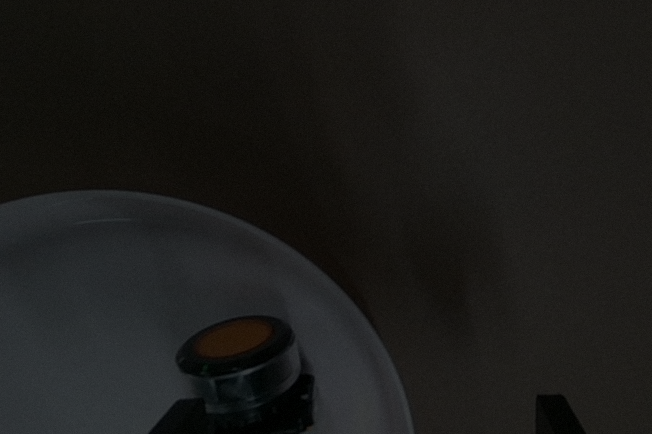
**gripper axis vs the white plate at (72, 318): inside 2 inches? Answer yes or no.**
no

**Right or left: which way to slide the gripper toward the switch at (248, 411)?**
I'd say left.

